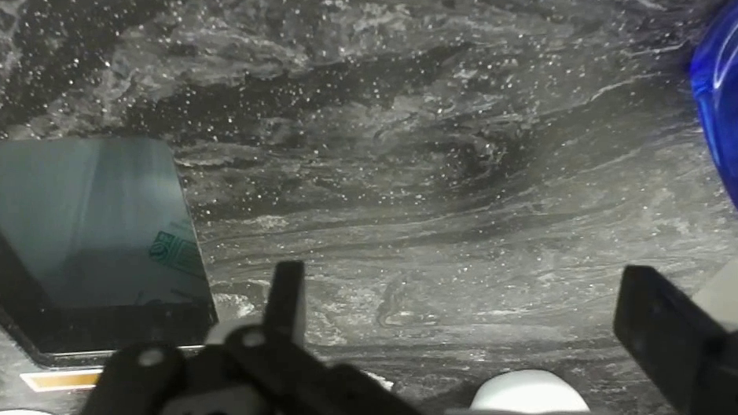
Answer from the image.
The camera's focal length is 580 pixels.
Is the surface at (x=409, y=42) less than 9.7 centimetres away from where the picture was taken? No
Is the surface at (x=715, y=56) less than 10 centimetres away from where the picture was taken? No
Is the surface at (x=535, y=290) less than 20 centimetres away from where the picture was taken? No
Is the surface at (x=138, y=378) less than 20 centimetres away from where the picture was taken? Yes
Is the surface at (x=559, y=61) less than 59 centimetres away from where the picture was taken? Yes
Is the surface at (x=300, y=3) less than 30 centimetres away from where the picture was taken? Yes
